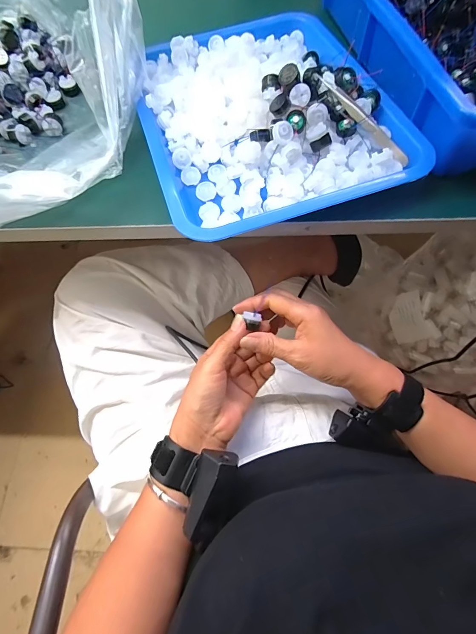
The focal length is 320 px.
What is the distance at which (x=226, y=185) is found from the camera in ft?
1.097

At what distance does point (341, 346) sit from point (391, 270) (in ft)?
1.403

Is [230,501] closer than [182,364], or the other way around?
[230,501]

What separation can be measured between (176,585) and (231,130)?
0.435m

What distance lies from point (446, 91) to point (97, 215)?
364 millimetres

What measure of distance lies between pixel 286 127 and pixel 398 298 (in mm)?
458

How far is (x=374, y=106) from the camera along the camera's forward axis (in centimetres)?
33.4

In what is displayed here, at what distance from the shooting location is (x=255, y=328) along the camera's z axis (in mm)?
328

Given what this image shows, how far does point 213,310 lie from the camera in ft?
1.663

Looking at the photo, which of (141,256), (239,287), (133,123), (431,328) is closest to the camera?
(133,123)

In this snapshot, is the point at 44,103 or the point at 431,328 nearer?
the point at 44,103

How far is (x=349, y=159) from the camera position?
32.6 centimetres

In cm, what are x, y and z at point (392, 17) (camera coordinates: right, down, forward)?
(15.9, -30.8, 33.0)

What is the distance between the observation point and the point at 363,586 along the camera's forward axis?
0.619 feet

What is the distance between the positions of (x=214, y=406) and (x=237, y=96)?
13.11 inches

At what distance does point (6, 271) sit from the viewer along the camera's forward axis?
4.043 ft

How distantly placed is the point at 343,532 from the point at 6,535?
106.4 centimetres

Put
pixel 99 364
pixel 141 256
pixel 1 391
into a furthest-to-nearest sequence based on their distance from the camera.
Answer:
pixel 1 391 > pixel 141 256 > pixel 99 364

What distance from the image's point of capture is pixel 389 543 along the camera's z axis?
0.214 meters

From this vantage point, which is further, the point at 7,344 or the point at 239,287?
the point at 7,344

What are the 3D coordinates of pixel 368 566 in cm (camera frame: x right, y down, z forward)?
(7.9, 15.2, 19.5)

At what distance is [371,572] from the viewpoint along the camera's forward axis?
0.193 metres

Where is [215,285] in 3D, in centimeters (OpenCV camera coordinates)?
(-3.5, -4.8, 49.7)
